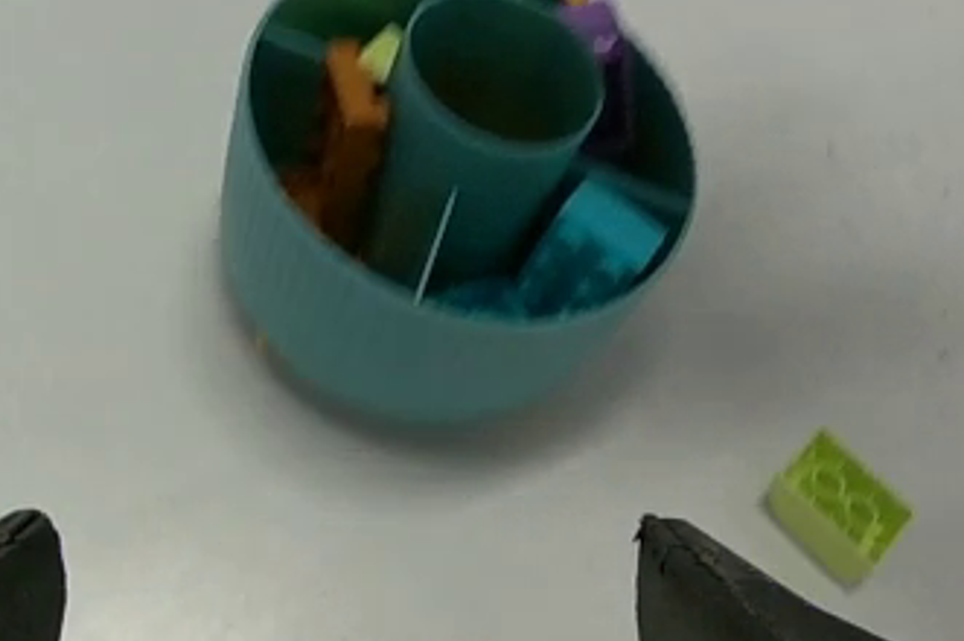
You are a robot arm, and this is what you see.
[request] In the camera's view, which way would the central cup need to slide to line up with the lime green brick near (x=831, y=502): left or right?
[reply] right
[request] Reading across the image the way English is read, which one comes earlier, the central cup or the lime green brick near (x=831, y=502)?
[reply] the central cup
